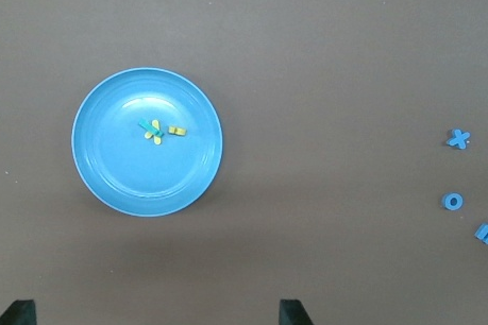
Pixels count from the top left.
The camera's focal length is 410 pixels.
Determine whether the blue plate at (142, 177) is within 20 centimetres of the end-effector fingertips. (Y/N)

N

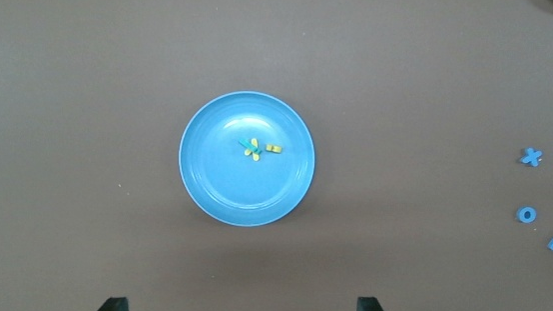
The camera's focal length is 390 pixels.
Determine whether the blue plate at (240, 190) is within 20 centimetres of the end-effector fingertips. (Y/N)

N

